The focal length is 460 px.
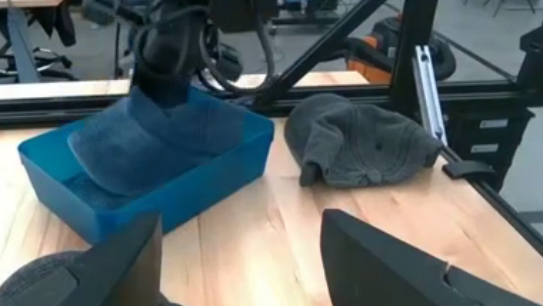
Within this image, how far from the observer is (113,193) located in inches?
18.55

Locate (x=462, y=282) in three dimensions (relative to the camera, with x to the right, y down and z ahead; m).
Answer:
(0.028, 0.019, 0.073)

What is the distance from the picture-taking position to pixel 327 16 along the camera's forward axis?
12.911 feet

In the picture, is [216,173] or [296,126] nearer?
[216,173]

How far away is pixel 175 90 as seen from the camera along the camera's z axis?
48.4cm

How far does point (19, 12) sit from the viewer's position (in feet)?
6.67

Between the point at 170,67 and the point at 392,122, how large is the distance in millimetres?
314

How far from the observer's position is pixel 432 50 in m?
0.75

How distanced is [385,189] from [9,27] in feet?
6.89

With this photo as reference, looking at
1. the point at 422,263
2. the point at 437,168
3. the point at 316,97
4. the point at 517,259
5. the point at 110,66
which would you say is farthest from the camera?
the point at 110,66

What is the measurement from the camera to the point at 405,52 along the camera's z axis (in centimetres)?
73.3

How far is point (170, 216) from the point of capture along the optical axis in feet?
1.52

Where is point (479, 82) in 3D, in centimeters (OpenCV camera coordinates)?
(35.2, -12.2, 85.4)

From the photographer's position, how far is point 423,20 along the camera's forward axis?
2.336ft

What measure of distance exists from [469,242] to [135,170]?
35.2 cm

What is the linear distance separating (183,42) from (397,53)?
41.0 centimetres

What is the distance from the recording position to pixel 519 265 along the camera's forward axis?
0.48 meters

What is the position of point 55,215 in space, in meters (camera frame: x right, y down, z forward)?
(-0.242, 0.070, 0.487)

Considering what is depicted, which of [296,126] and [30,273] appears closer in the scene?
[30,273]

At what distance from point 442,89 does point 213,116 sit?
46.2 centimetres

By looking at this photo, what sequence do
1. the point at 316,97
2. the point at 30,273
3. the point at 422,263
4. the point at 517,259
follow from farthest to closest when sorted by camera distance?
the point at 316,97
the point at 517,259
the point at 30,273
the point at 422,263

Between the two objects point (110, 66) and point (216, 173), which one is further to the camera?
point (110, 66)

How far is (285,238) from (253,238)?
0.03 m
